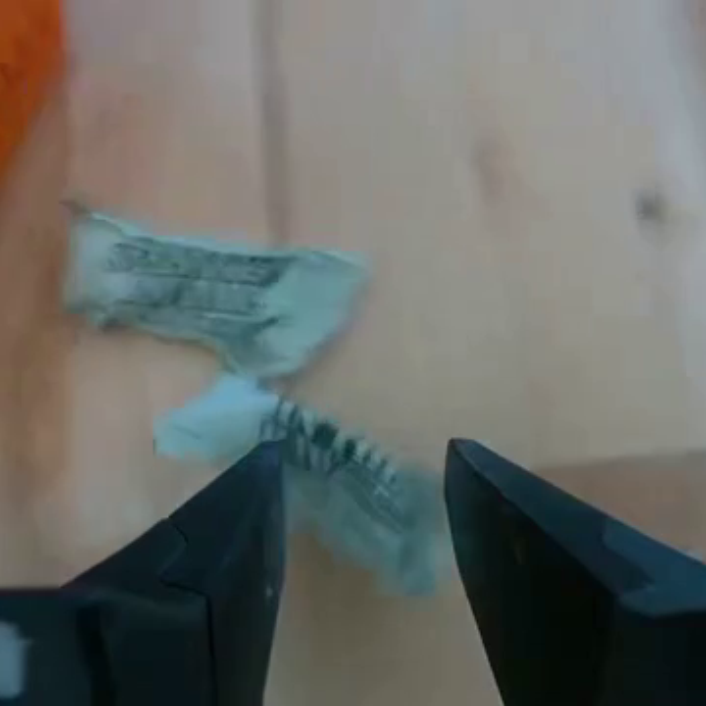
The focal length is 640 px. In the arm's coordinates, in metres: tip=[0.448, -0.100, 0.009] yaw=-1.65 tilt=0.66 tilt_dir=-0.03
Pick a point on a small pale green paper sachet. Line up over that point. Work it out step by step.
Small pale green paper sachet: pixel (340, 477)
Going straight down, the gripper lands at: (372, 469)
Error right in the image: about -0.006 m
Error up in the image: about -0.001 m
Image right, in the arm's axes = (cos(yaw), sin(yaw)) = (cos(-1.65), sin(-1.65)) = (-0.079, -0.997)
Image up, in the arm's axes = (-sin(yaw), cos(yaw)) = (0.997, -0.079)
Move = error right * image right + error up * image up = -0.006 * (-0.079, -0.997) + (-0.001) * (0.997, -0.079) = (-0.001, 0.006) m
New position = tip + move = (0.448, -0.100) + (-0.001, 0.006) = (0.447, -0.094) m
Length of the move = sqrt((-0.001)^2 + 0.006^2) = 0.006 m
Lined up before moving (within 0.02 m)? 0.006 < 0.02, so yes
